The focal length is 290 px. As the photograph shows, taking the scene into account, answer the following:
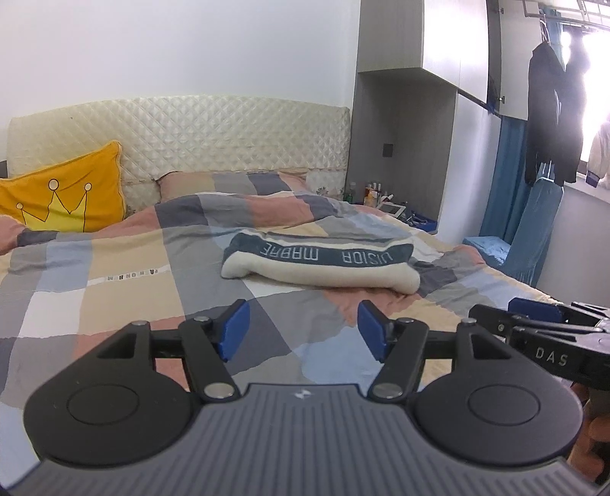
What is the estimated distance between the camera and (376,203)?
1.702 metres

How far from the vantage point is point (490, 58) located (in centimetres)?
143.5

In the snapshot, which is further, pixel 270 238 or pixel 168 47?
pixel 168 47

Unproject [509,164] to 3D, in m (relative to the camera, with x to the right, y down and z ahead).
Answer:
(1.558, -0.581, 1.724)

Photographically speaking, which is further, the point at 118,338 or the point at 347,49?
the point at 347,49

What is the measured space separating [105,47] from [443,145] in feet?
6.198

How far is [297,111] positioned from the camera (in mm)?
1375

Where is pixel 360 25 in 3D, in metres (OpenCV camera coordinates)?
(0.332, -1.291, 1.341)

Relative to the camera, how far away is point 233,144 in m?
1.268

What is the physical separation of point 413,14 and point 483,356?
159.6 centimetres

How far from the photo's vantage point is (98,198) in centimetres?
89.4

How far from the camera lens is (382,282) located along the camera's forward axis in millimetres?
693

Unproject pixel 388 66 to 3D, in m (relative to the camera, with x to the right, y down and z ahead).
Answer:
(0.437, -0.912, 1.263)

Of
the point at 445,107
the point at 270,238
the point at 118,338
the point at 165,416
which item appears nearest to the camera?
the point at 165,416

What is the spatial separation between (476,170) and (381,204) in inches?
29.39

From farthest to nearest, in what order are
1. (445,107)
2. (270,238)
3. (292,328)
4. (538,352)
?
(445,107) → (270,238) → (292,328) → (538,352)

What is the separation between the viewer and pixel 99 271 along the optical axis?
635mm

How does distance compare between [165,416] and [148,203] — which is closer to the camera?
[165,416]

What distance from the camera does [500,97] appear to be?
1.587m

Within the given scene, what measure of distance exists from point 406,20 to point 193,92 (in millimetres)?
1140

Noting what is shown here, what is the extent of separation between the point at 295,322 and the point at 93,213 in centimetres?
88.6

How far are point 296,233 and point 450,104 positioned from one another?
1.200 metres

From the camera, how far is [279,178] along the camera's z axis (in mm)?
1365
